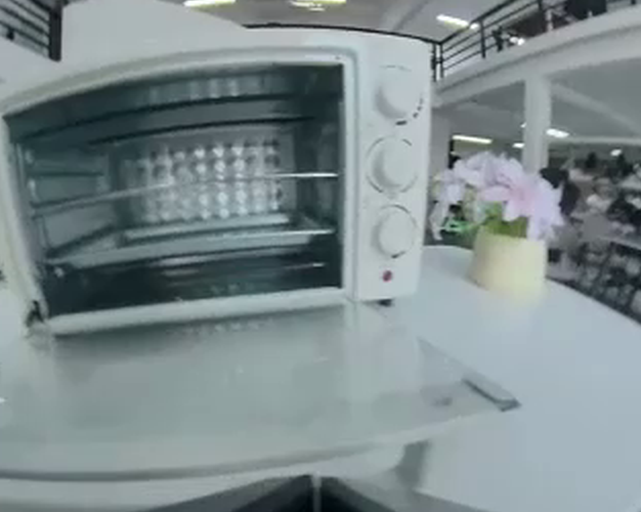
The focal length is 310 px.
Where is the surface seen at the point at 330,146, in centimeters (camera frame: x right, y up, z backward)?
(1.1, 11.4, -32.2)

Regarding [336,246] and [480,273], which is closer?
[336,246]

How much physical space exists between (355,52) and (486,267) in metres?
0.320

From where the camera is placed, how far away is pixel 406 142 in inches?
11.22

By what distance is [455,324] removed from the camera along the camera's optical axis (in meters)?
0.315

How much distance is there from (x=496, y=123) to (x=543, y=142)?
4.059 metres

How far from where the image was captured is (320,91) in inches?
12.73

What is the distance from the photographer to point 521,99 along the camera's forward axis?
15.323ft

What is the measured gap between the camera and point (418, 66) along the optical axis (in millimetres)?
273

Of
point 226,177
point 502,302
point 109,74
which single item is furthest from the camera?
point 226,177

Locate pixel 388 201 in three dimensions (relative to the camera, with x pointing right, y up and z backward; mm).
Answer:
(64, 53, -296)

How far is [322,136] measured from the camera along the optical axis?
13.84 inches

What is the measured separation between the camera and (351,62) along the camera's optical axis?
265mm

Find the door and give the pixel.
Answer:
(189, 390)

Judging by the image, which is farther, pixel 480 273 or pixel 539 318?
pixel 480 273

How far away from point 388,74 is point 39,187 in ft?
1.212

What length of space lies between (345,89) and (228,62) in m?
0.102

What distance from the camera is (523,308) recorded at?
35.2cm
